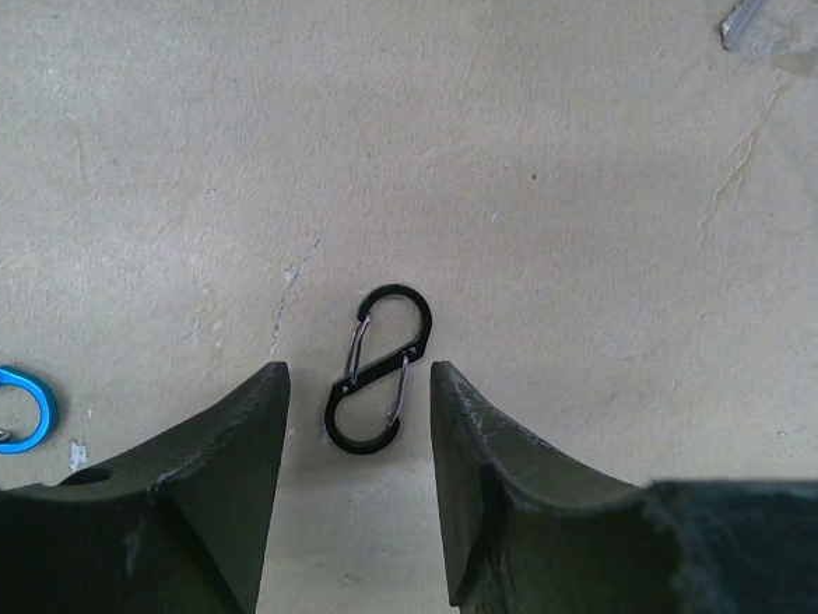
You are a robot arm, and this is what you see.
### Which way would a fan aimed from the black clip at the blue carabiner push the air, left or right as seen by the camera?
Left

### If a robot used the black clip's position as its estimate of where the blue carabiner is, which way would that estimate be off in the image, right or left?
Right

